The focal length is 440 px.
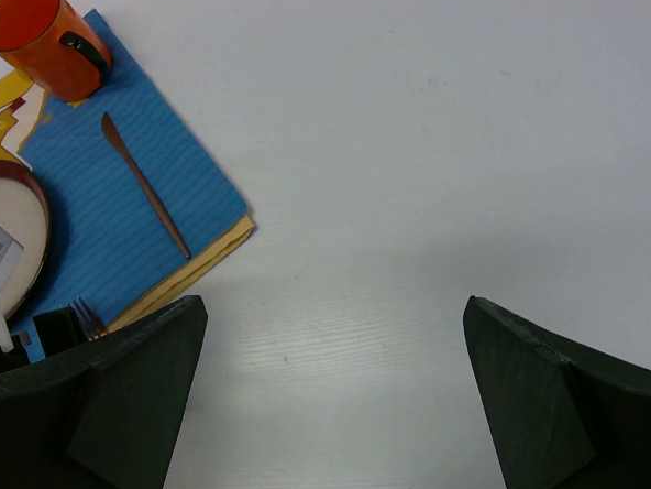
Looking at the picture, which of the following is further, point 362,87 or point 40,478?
point 362,87

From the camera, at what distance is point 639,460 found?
0.202ft

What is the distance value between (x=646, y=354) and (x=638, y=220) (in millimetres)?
101

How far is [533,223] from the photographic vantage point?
0.34 metres

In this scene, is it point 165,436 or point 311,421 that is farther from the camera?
point 311,421

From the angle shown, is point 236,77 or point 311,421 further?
point 236,77

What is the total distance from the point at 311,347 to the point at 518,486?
25.1 cm

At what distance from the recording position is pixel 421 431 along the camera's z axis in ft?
1.02

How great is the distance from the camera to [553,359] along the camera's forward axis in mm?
87

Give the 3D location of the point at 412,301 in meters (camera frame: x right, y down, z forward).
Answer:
(0.069, 0.045, 0.342)

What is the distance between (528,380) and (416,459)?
24.3cm

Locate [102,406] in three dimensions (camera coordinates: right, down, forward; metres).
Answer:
(-0.045, 0.033, 0.087)

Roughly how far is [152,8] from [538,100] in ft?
1.45

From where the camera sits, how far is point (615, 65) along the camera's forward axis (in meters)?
0.37

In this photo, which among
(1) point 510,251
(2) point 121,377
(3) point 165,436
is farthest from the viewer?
(1) point 510,251

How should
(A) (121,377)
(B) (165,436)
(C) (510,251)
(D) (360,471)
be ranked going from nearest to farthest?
(A) (121,377), (B) (165,436), (D) (360,471), (C) (510,251)

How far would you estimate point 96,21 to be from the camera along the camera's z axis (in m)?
0.52

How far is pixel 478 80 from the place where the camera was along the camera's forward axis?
0.39 meters

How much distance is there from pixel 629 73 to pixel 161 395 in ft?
1.45

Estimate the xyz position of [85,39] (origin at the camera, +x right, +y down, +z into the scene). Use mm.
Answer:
(-238, -203, 427)

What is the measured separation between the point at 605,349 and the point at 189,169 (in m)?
0.38

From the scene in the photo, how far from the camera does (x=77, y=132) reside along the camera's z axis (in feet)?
1.54

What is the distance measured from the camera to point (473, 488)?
29.4cm
